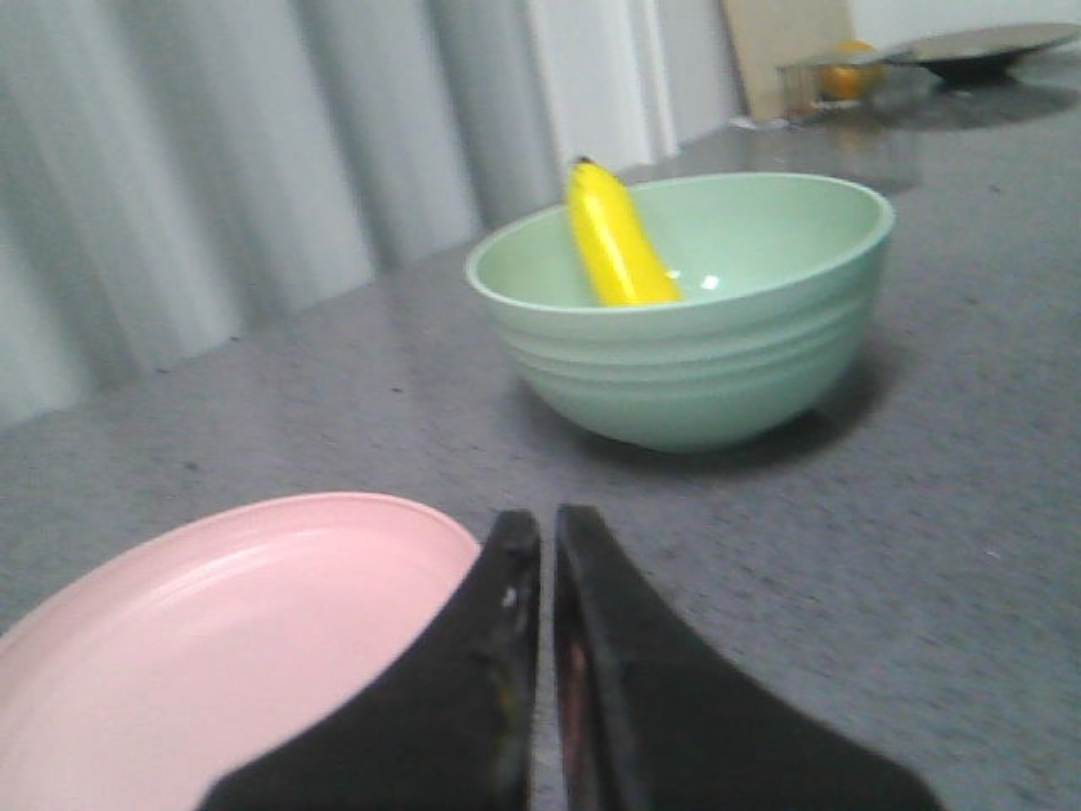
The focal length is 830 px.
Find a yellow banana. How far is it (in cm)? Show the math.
Position in the image: (629, 274)
Edge pixels: (580, 254), (640, 223)
Size in pixels = √((640 − 580)² + (254 − 223)²) = 68 px
Real size ≈ 3.7 cm
Depth = focal length × real size / size in pixels = 830 × 3.7 / 68 = 45.2 cm
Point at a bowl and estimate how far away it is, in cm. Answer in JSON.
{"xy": [774, 254], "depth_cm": 45.6}
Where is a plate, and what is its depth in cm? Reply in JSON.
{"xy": [200, 649], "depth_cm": 32.7}
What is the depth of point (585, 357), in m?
0.335
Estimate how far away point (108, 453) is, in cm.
51.3
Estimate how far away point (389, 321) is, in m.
0.649
